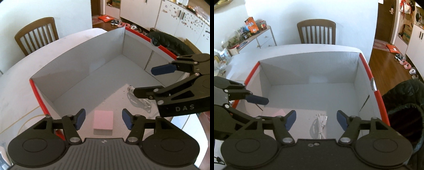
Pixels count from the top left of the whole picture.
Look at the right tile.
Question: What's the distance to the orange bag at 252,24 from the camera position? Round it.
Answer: About 79 cm.

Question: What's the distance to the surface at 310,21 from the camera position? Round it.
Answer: About 88 cm.

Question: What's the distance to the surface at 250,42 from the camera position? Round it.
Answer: About 76 cm.

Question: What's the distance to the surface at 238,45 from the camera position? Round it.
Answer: About 72 cm.

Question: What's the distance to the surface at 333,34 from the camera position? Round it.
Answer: About 88 cm.

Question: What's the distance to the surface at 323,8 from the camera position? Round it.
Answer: About 76 cm.

